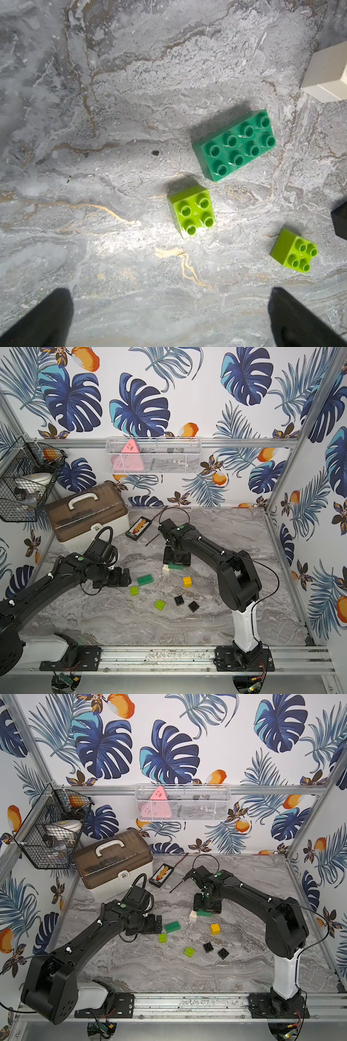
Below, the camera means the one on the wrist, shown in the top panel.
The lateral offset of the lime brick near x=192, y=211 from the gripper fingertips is 1.6 cm right.
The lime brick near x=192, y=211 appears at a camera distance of 16.8 cm.
